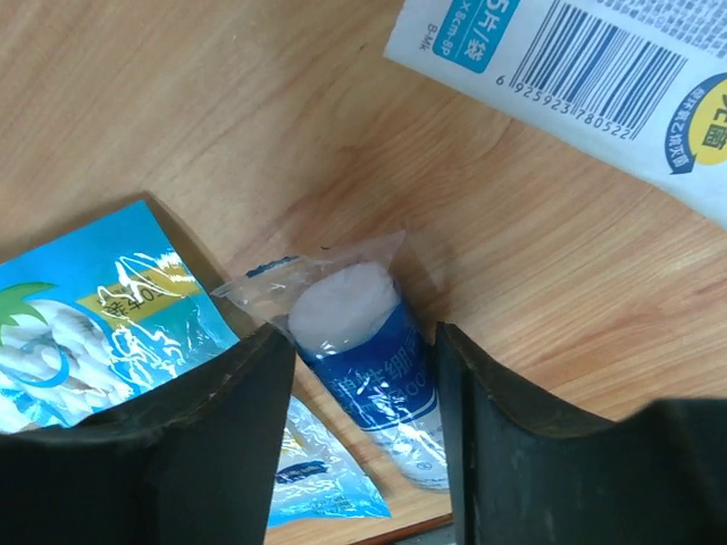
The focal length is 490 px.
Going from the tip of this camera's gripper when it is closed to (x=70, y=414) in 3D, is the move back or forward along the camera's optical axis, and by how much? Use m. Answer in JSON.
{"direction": "forward", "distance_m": 0.024}

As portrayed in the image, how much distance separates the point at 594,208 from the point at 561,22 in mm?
55

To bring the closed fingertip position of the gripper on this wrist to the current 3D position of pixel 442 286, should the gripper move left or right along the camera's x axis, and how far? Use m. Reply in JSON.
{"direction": "right", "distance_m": 0.023}

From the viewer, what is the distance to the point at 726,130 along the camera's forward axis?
8.9cm

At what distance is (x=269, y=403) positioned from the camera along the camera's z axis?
4.59 inches

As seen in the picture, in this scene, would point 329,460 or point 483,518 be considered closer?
point 483,518

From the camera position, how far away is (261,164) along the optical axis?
12.4 centimetres

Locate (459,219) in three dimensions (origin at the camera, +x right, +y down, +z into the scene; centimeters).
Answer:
(2.6, -1.4, 12.9)

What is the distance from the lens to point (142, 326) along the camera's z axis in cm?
15.0

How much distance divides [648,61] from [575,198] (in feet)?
0.137

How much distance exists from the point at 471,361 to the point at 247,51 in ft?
0.271

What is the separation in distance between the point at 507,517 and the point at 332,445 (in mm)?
143

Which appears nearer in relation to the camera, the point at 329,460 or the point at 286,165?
the point at 286,165

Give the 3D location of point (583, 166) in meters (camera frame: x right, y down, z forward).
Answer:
(0.054, -0.026, 0.116)

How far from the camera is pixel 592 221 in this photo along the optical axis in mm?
125

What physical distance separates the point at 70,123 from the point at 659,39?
0.424 ft

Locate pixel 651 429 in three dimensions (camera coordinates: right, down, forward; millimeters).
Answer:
(20, 11, 33)

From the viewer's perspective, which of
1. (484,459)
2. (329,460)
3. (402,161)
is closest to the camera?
(484,459)

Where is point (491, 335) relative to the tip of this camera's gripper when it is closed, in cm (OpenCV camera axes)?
(4.1, 0.3, 0.5)

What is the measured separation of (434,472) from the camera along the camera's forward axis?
0.489ft

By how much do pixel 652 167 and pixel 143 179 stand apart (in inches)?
4.77

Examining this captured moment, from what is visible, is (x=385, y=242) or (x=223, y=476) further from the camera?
(x=385, y=242)

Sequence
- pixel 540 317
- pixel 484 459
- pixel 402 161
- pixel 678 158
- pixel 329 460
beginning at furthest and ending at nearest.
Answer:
pixel 329 460
pixel 540 317
pixel 402 161
pixel 678 158
pixel 484 459

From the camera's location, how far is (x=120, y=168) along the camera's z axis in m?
0.128

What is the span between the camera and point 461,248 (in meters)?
0.134

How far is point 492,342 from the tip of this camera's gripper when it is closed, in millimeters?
43

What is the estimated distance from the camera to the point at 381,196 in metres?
0.127
